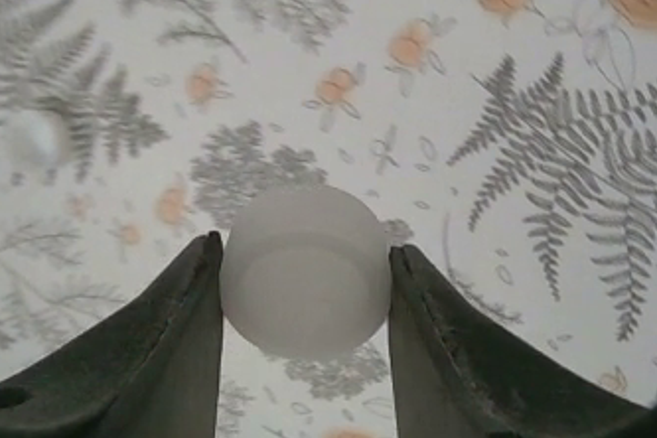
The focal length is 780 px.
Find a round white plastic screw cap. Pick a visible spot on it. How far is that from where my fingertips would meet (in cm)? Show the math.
Where the fingertips would meet: at (308, 258), depth ≈ 14.9 cm
Round white plastic screw cap: at (306, 281), depth ≈ 13.8 cm
Ahead = object depth - fingertip depth = 13.8 - 14.9 = -1.1 cm
Right of the fingertips ≈ 0.0 cm
Down from the fingertips ≈ 0.3 cm
Straight-line distance = √(ahead² + right² + down²) = √((-1.1)² + 0.0² + 0.3²) = 1.1 cm
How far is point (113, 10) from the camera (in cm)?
35.9
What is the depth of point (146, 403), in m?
0.078
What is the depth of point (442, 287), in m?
0.116
